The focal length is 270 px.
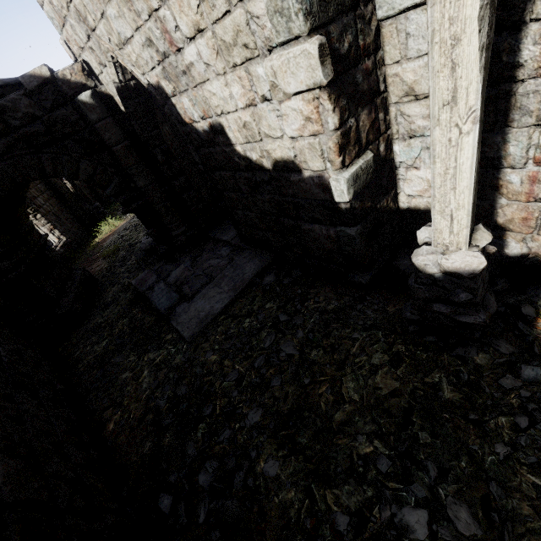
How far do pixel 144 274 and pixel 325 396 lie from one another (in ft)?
19.3

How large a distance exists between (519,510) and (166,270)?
6954 millimetres

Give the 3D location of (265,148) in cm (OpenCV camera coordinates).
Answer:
(-7, -163, 361)

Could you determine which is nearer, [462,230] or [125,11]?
[462,230]

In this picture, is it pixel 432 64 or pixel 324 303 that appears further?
pixel 324 303

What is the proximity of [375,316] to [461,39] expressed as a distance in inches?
115

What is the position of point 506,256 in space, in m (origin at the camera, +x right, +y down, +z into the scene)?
(3.05, -0.18, 3.50)

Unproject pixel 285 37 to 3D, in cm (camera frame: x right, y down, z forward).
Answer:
(13, -203, 236)

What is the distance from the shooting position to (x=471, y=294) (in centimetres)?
257

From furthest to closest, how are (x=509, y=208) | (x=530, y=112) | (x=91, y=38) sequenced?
(x=91, y=38)
(x=509, y=208)
(x=530, y=112)

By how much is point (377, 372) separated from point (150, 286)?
560 cm

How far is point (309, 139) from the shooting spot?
3.01 meters

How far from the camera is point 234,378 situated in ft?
12.3

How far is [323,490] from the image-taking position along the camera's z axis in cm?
244

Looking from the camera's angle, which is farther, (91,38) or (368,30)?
(91,38)

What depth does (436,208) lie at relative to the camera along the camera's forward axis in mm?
2312

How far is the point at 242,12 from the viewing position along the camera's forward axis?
253 cm

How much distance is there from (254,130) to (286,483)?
3.99 metres

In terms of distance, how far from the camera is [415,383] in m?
2.82

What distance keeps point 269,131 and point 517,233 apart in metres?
3.28

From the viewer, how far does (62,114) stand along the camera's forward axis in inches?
218

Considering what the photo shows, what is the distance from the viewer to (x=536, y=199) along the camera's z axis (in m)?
2.94

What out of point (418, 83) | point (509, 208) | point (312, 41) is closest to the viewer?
point (312, 41)
